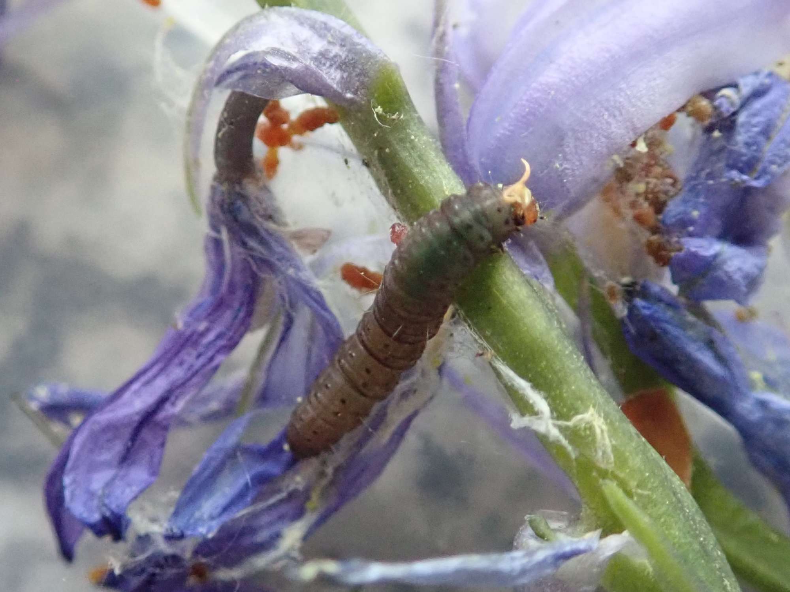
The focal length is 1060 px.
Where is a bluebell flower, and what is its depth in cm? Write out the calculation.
Position in the image: (192, 366)
Endpoints: (56, 530), (290, 246)
Apparent span = √((290 - 56)² + (530 - 246)²) = 368 px
Real span ≈ 1.5 cm
Distance from the camera = focal length · real span / apparent span = 1060 · 1.5 / 368 = 4.3 cm
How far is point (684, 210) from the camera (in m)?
0.04
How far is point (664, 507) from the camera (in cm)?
3.6
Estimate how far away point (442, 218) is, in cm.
3.6
